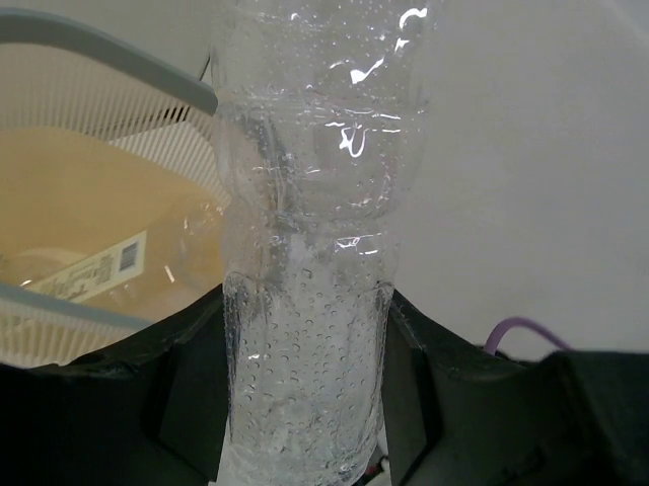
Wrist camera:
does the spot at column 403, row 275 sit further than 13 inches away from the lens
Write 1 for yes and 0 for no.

1

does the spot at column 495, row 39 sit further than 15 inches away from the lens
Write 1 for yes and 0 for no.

1

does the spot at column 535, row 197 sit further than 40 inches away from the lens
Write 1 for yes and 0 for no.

0

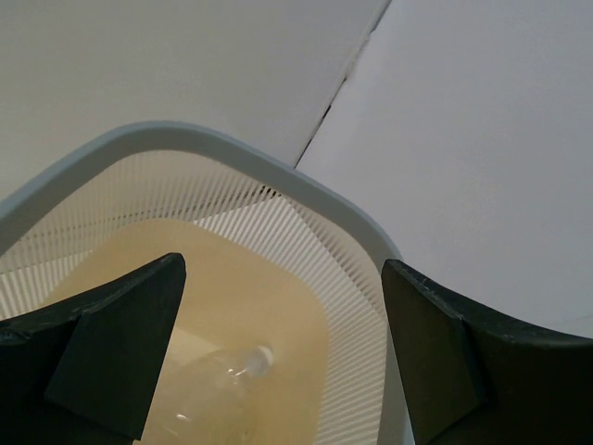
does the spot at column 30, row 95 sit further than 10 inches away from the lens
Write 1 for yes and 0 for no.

1

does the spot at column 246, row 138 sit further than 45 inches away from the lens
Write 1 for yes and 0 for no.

0

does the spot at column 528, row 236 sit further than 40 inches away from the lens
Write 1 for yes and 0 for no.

0

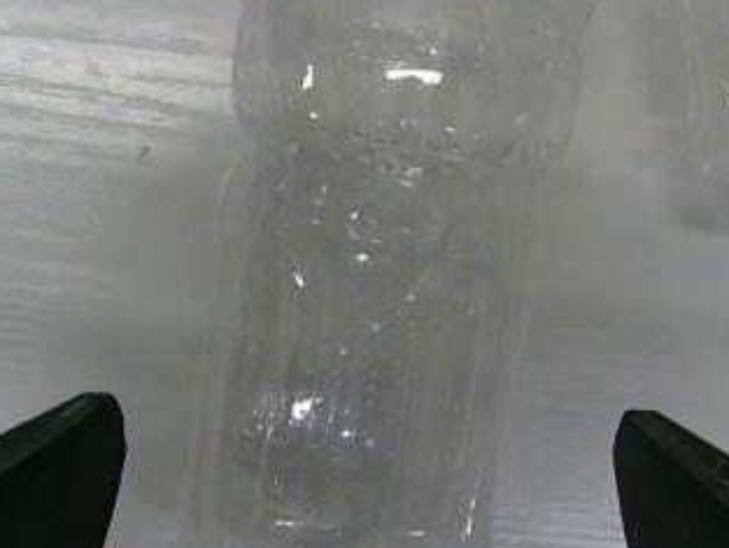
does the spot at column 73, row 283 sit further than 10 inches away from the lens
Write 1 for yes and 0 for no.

0

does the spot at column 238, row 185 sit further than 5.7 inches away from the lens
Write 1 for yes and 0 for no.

1

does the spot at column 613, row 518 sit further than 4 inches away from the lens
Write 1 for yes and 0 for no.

1

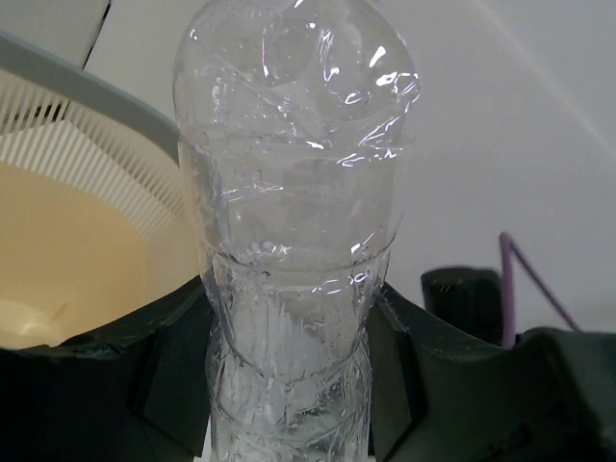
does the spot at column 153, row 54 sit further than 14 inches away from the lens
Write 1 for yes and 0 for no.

1

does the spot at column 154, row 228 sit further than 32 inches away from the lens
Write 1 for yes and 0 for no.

0

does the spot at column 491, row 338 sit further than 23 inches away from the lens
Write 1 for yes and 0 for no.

0

